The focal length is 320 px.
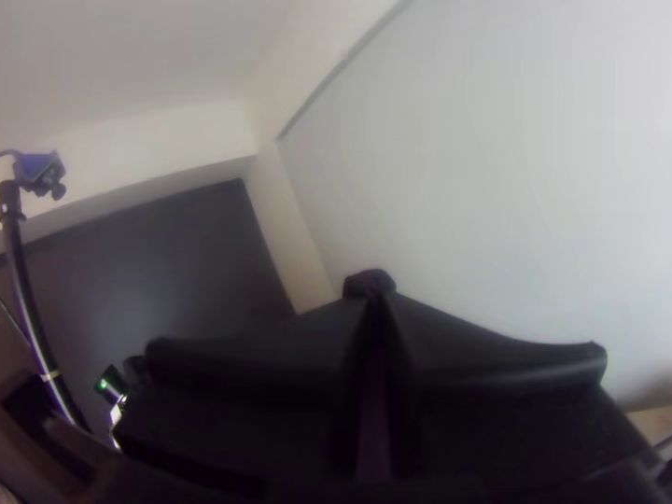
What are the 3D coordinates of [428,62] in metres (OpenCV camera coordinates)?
(0.233, -0.494, 0.705)

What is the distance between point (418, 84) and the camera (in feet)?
2.48

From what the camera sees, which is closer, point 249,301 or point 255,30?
point 255,30

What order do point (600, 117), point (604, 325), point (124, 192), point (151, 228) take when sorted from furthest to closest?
point (151, 228)
point (124, 192)
point (604, 325)
point (600, 117)

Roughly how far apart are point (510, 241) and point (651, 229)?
369 millimetres

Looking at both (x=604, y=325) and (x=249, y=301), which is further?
(x=249, y=301)

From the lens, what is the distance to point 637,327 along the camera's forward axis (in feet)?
1.64

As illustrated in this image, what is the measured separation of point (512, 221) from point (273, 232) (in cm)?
131.2

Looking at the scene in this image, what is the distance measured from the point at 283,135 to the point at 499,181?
3.210 ft

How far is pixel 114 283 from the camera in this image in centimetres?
153.8

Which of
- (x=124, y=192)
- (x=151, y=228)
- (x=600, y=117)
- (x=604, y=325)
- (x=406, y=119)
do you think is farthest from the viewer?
(x=151, y=228)

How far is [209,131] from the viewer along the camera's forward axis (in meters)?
1.54

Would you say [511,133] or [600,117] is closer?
[600,117]

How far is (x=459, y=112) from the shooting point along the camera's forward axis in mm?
699

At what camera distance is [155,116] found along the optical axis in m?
1.40

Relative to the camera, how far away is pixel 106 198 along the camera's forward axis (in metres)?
1.37

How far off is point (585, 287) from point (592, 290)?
19 mm

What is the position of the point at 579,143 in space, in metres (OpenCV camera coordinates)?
(0.505, -0.217, 0.500)

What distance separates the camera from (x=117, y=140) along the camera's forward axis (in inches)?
51.44

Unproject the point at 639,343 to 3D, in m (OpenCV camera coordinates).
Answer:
(0.727, 0.265, 0.498)

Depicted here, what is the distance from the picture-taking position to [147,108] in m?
1.30

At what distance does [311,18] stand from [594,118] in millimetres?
1016

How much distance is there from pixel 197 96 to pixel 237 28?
19.84 inches
